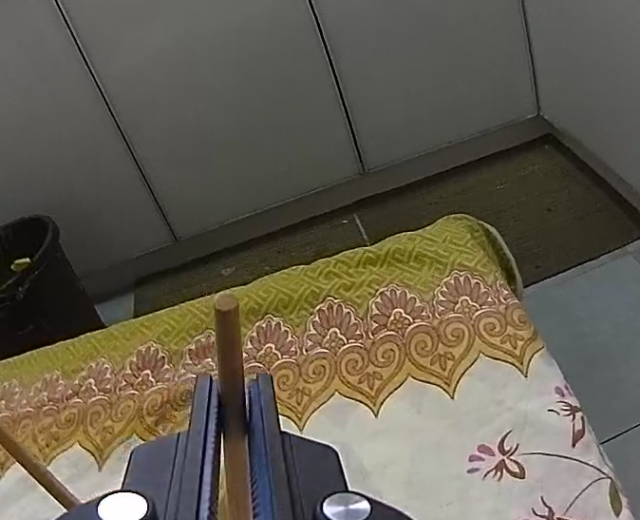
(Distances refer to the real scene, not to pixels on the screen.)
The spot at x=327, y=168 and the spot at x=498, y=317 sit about 28.1in from each other.
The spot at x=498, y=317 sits 19.1in from the camera.
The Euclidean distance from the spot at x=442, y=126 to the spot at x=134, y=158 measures 24.0in.
